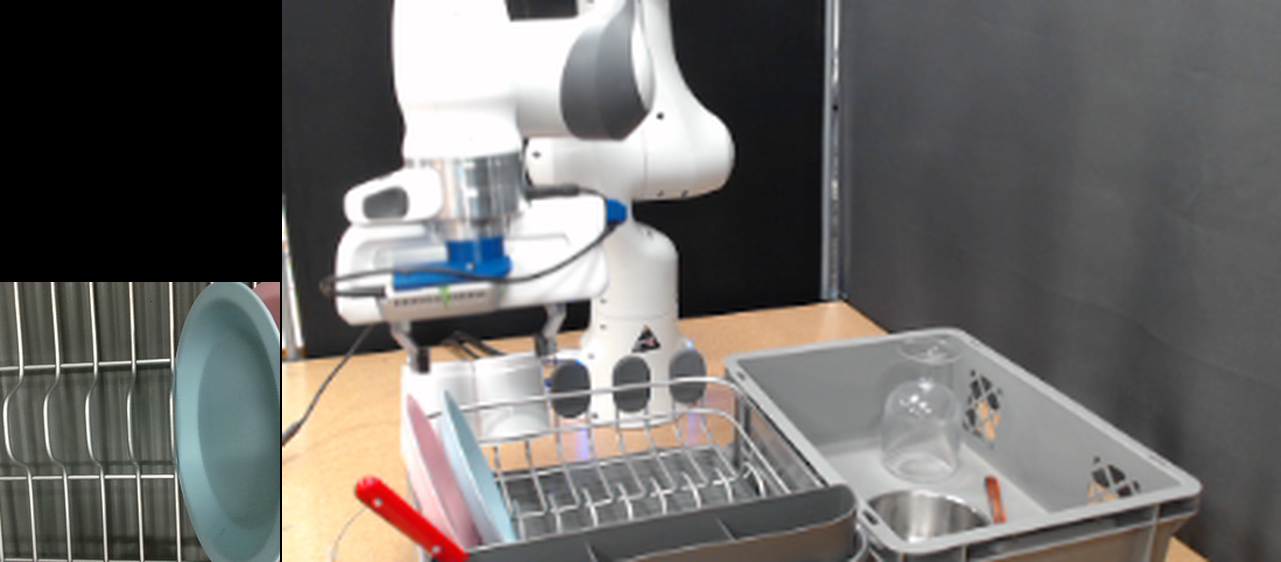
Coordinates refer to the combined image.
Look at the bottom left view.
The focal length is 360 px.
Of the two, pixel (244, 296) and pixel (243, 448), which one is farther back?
Pixel (243, 448)
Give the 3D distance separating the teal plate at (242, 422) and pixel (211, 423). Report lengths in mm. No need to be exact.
~31 millimetres
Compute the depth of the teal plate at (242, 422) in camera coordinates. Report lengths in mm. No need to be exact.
~223 millimetres
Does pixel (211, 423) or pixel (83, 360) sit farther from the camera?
Pixel (83, 360)
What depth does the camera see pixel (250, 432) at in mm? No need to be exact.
~216 millimetres
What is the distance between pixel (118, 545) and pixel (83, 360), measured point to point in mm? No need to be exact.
~164 millimetres
